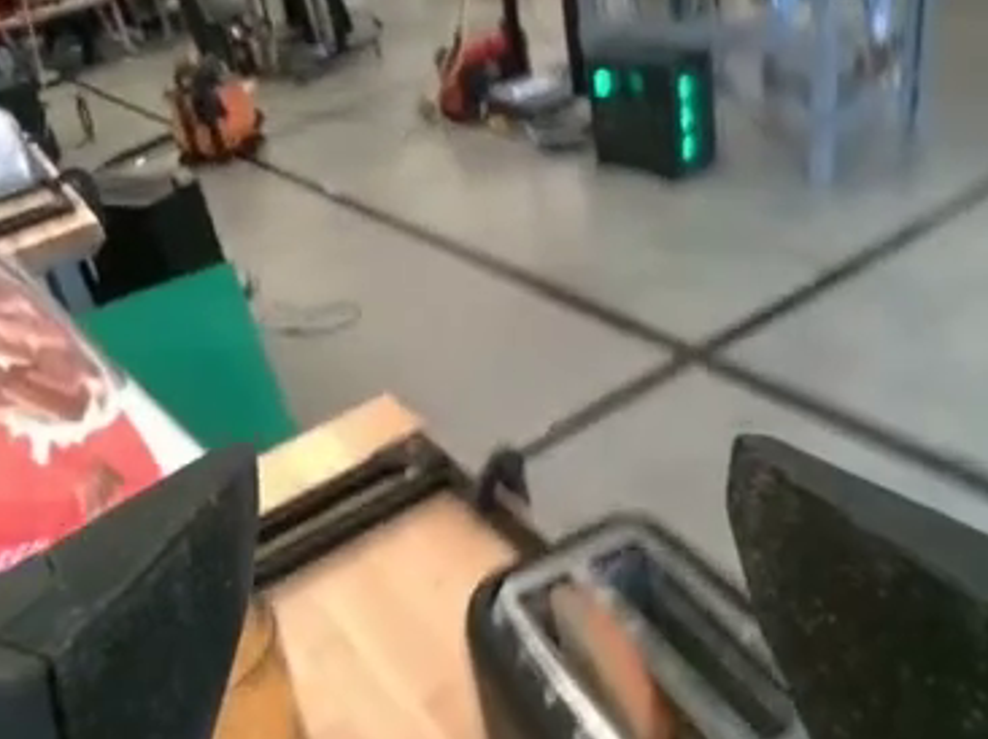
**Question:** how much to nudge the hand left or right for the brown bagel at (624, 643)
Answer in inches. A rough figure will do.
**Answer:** right: 4 in

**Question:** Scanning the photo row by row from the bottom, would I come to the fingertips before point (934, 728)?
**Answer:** no

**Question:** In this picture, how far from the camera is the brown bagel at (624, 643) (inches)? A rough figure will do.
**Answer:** around 17 in

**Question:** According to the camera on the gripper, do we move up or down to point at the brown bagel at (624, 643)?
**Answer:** down

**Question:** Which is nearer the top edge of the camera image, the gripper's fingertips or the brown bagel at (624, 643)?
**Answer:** the gripper's fingertips

